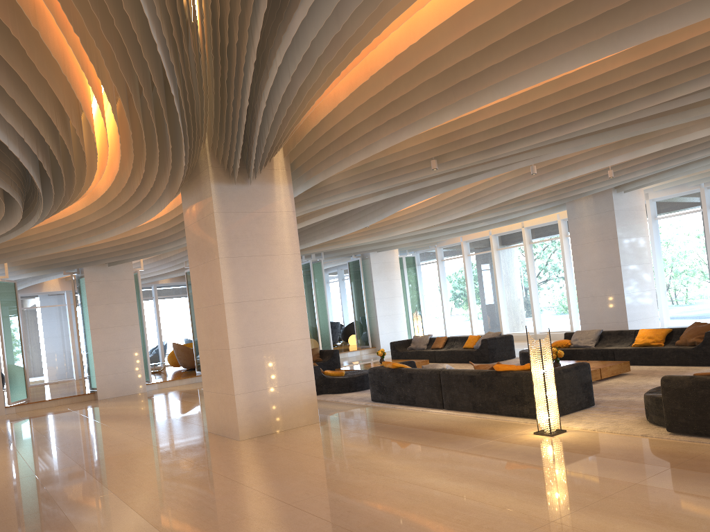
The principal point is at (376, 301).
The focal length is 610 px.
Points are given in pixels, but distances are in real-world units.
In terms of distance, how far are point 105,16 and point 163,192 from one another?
518 cm

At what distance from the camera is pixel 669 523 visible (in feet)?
12.9

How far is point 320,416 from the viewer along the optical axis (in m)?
9.55

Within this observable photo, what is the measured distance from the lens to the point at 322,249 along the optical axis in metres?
18.8

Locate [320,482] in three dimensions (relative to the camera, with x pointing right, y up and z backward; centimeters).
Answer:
(-53, -171, -582)

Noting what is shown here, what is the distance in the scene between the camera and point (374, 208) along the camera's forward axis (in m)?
13.2

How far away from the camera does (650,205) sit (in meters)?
15.5

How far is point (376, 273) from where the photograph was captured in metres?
21.6

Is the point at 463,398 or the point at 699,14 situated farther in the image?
the point at 463,398

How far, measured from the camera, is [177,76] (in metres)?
5.06

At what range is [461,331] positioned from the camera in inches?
864

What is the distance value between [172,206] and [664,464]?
9819 millimetres

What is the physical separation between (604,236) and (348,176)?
22.5 feet

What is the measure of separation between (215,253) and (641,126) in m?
5.92

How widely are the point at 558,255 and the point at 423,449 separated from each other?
1292 cm

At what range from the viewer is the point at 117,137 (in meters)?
8.17

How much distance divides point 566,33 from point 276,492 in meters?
4.81

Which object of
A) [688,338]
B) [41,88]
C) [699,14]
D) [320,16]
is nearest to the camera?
[320,16]

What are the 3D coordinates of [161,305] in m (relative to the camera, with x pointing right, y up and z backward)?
(-8.66, -0.15, -24.84)

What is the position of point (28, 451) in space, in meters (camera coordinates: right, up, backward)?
(-5.33, -2.31, -9.41)

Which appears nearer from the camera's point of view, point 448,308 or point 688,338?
point 688,338

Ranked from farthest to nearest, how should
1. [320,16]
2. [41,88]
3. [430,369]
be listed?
[430,369], [41,88], [320,16]

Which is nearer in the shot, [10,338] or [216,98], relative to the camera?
[216,98]
